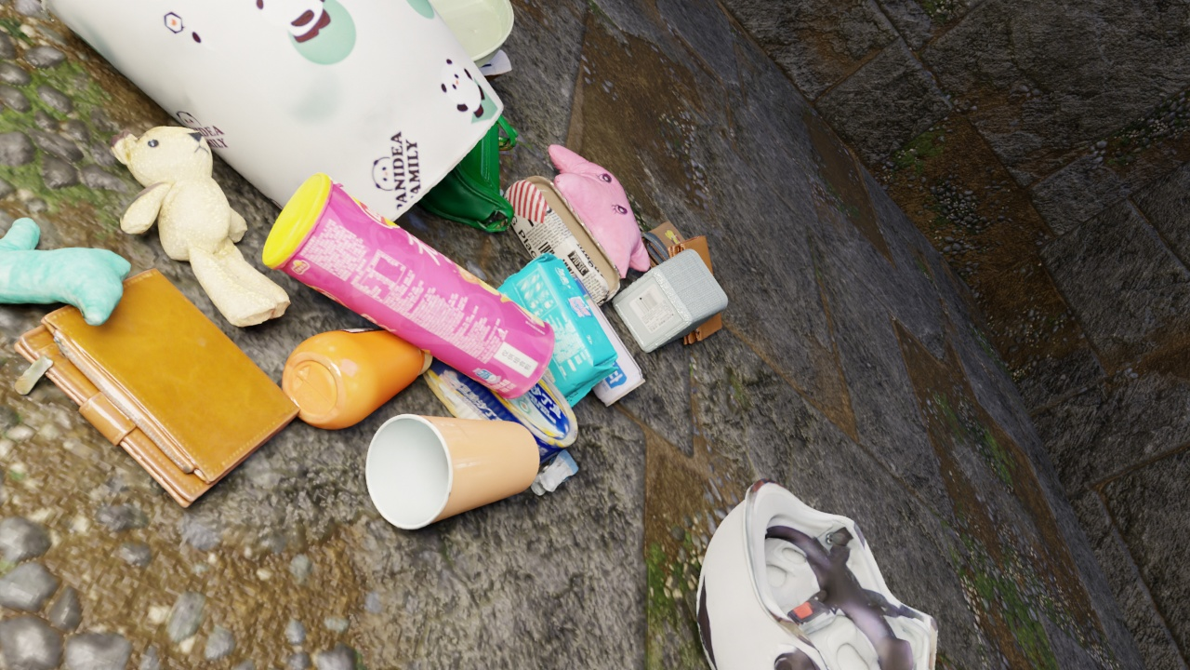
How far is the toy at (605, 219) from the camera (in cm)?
102.8
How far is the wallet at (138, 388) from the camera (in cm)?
50.8
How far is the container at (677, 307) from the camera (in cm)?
103.5
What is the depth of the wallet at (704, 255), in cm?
113.4
